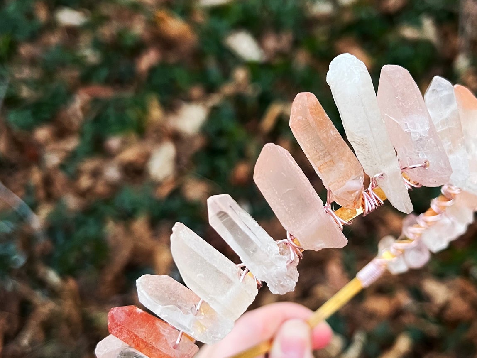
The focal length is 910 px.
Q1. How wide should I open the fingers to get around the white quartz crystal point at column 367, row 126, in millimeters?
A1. 16 millimeters

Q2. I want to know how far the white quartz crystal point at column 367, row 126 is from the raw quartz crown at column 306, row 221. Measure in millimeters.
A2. 46 millimeters

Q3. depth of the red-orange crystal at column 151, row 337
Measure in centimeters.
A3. 39.4 centimeters

